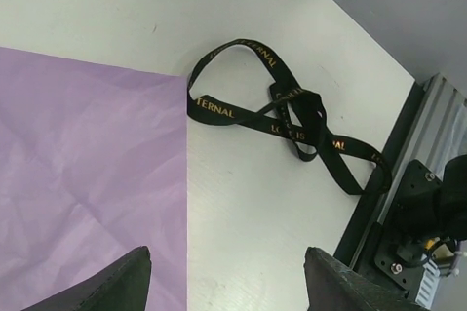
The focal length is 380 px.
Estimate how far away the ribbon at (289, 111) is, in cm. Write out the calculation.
True size ≈ 28.4 cm
Edges: (195, 66), (382, 156)
Apparent size = √((382 − 195)² + (156 − 66)²) = 208 px
Depth = focal length × true size ÷ apparent size = 380 × 28.4 ÷ 208 = 51.9 cm
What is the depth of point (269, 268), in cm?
44.2
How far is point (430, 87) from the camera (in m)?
0.675
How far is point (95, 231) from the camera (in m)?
0.372
